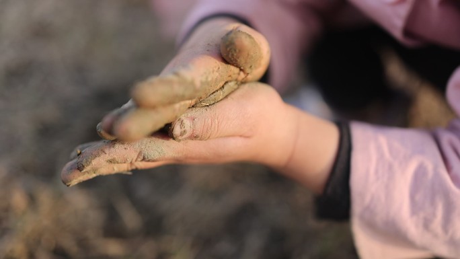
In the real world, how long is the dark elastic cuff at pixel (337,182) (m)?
0.056 m
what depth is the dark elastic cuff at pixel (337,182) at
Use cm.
35.0 cm
